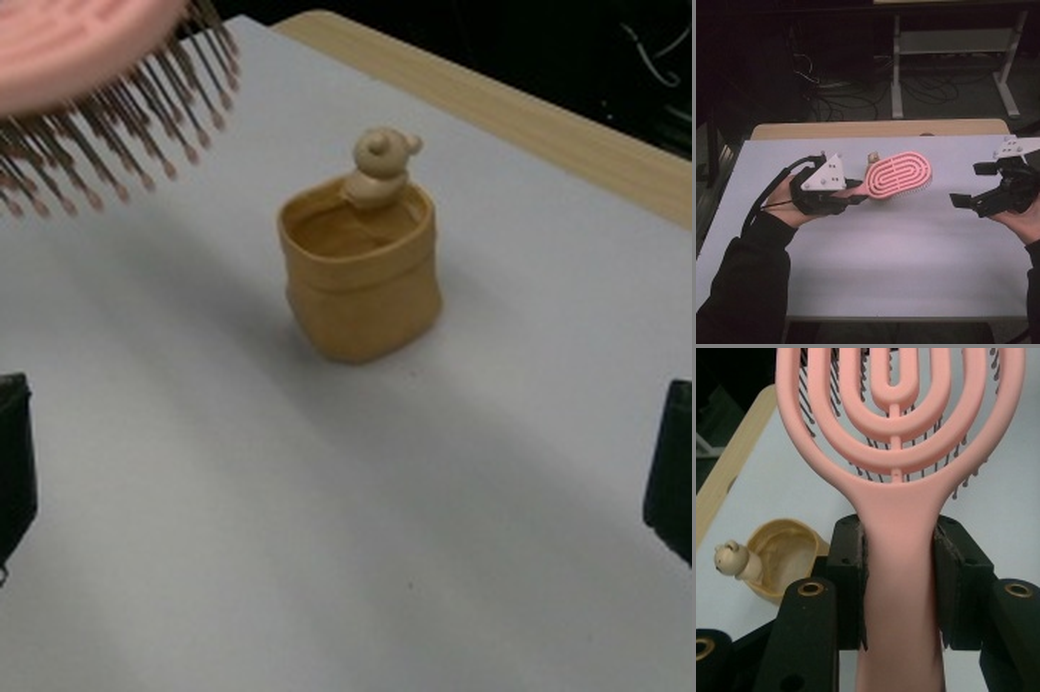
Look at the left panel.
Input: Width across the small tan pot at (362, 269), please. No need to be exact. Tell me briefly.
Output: 7 cm or so.
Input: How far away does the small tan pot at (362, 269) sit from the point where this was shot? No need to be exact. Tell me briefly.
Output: Depth: 29 cm.
